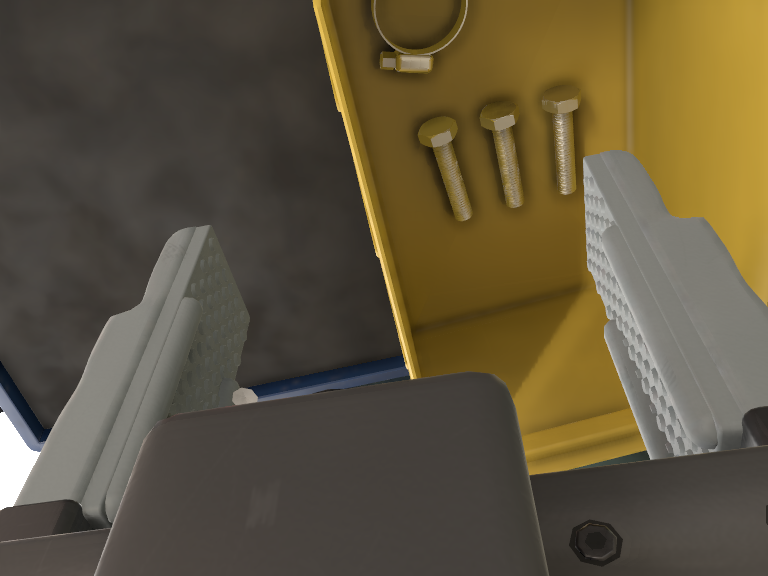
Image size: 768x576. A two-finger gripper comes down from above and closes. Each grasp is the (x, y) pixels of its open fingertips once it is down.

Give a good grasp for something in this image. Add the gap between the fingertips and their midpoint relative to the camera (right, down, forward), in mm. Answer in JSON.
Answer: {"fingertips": [[494, 80], [497, 139]], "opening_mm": 31, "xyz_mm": [56, -88, 344]}

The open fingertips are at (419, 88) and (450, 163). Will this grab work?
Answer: Yes

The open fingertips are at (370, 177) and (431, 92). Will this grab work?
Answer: No

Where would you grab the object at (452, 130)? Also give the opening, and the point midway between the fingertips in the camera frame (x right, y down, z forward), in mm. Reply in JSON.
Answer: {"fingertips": [[427, 99], [443, 153]], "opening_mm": 30, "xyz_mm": [26, -80, 345]}

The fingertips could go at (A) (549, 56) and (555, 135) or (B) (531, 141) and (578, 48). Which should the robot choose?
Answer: A

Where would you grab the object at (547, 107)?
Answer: [[543, 49], [564, 140]]

